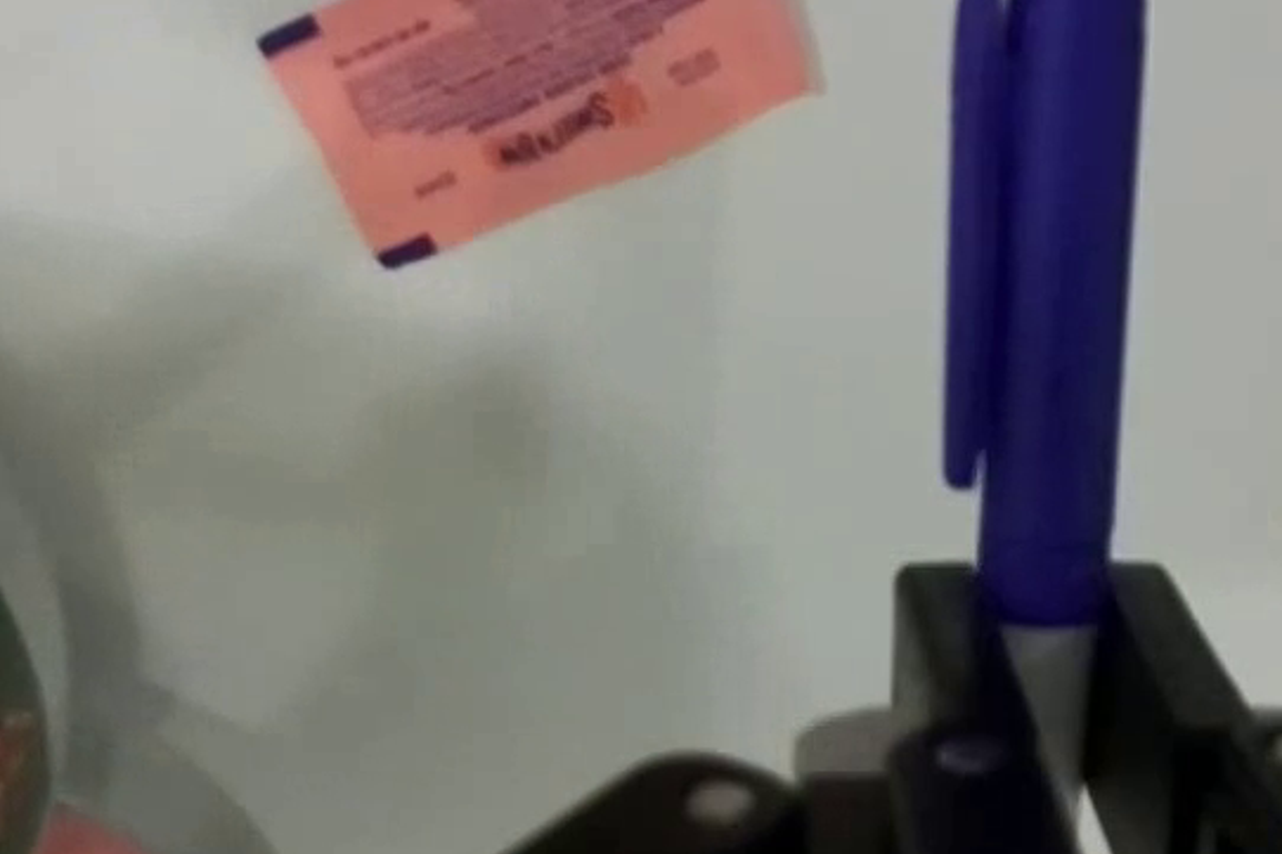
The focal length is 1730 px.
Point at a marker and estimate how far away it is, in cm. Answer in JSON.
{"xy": [1041, 29], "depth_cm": 14.1}
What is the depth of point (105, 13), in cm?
21.2
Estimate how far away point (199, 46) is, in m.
0.21
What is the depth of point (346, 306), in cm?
23.1
